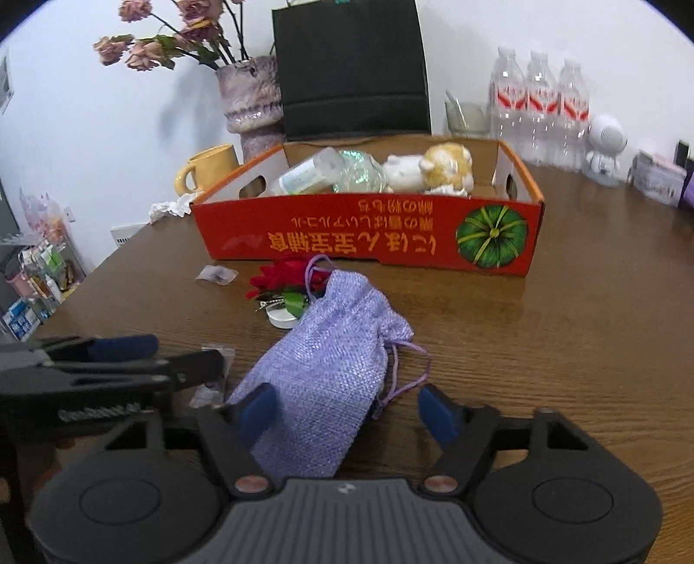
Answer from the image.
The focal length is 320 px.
> What depth does the camera see the lilac pouch near (334, 365) at?
Options: 16.5 centimetres | 11.5 centimetres
16.5 centimetres
> I'm wondering how far the lilac pouch near (334, 365) is from the spot at (261, 177).
Options: 73.3 centimetres | 50.2 centimetres | 34.3 centimetres
34.3 centimetres
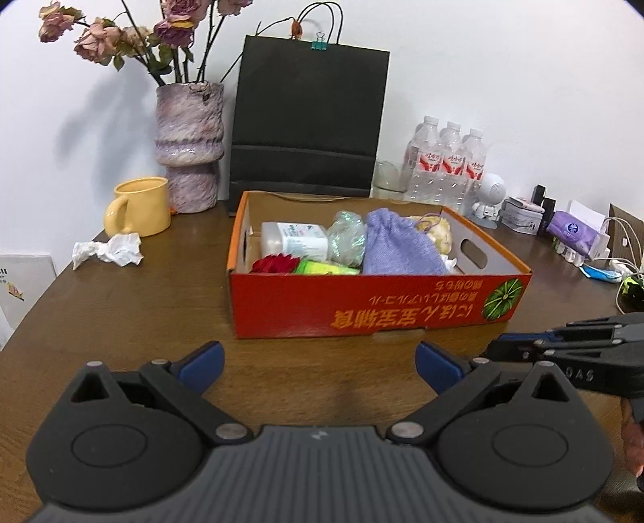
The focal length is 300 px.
> What depth does the camera see the tabletop near (141, 306) at?
Options: 28.0 centimetres | 60.1 centimetres | 41.0 centimetres
28.0 centimetres
> I'm wondering how far the tabletop near (141, 306) is from the spot at (465, 303).
Options: 19.6 centimetres | 34.5 centimetres
34.5 centimetres
